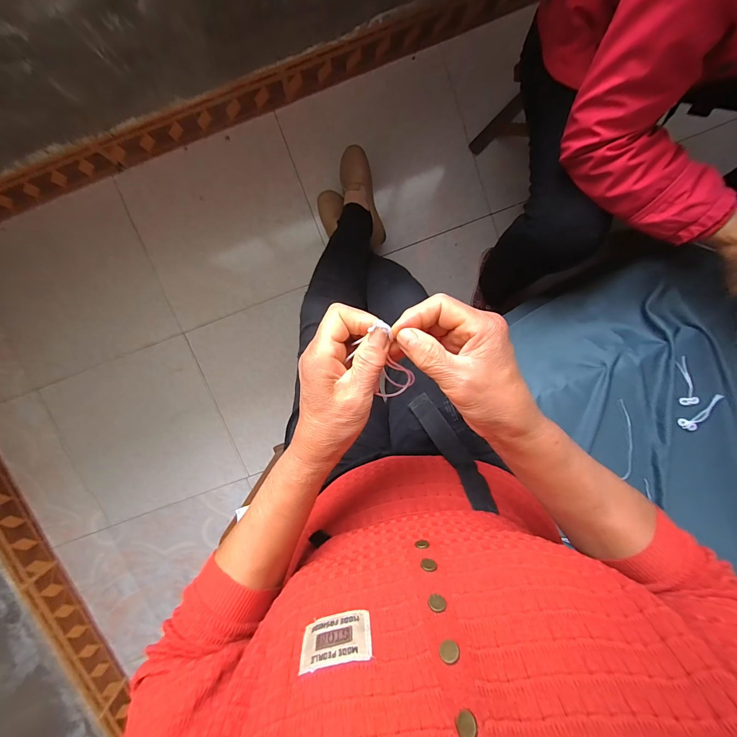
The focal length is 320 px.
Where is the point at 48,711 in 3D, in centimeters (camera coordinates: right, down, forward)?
(-108.6, 116.4, 109.6)

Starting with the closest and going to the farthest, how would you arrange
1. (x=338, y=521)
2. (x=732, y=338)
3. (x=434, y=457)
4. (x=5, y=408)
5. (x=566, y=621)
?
(x=566, y=621)
(x=338, y=521)
(x=434, y=457)
(x=732, y=338)
(x=5, y=408)

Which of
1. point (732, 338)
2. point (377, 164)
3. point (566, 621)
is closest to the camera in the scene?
point (566, 621)

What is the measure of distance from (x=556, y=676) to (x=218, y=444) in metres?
1.133

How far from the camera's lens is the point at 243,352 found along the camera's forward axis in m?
1.077

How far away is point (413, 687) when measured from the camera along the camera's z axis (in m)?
0.186

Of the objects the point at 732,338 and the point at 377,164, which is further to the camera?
the point at 377,164

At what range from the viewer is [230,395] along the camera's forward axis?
3.556ft

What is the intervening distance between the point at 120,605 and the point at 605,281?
6.323 ft

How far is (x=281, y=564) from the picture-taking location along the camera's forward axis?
28.5cm

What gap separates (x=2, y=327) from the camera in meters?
1.101

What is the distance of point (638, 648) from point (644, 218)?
20.37 inches

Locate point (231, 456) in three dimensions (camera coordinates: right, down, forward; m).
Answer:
(-0.477, 0.304, 1.120)

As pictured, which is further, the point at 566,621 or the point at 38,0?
the point at 38,0

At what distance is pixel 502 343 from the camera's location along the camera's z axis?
24.3 cm

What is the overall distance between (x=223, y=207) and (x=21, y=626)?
5.181ft

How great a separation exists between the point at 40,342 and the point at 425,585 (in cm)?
146.9

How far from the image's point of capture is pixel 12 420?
3.770 feet

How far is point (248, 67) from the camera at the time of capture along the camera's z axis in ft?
2.631

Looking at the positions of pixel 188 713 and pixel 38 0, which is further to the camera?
pixel 38 0

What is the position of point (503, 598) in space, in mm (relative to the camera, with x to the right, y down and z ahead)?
(94, 160, 225)

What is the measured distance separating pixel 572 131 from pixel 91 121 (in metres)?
1.077

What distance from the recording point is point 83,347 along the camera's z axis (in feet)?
3.594
